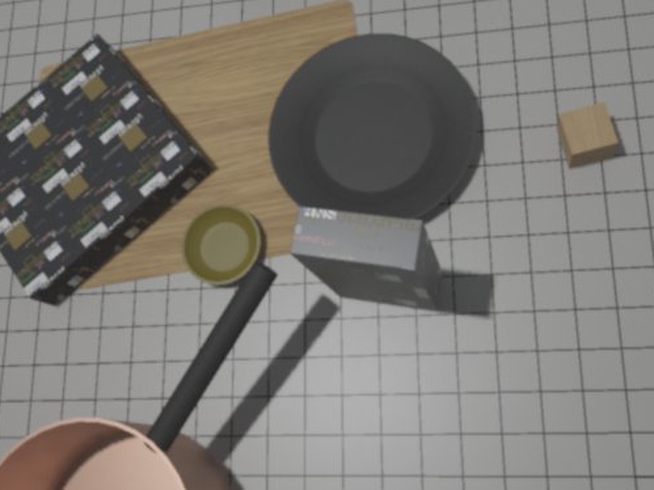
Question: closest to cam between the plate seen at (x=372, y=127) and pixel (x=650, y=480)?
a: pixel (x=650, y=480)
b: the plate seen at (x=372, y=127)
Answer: a: pixel (x=650, y=480)

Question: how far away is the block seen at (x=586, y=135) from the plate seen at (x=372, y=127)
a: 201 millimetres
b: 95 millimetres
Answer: a: 201 millimetres

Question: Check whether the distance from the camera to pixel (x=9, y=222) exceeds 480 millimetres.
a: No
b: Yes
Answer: b: Yes

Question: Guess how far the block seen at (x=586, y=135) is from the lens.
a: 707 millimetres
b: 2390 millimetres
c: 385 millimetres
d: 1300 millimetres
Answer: a: 707 millimetres

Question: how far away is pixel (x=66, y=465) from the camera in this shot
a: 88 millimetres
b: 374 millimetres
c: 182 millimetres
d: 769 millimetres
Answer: d: 769 millimetres

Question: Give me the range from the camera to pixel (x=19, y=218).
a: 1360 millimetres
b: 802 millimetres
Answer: b: 802 millimetres

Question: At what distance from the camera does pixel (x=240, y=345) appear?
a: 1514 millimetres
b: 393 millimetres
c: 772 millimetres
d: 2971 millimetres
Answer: c: 772 millimetres

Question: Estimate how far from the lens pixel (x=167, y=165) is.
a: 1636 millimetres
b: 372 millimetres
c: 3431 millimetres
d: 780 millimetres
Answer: d: 780 millimetres

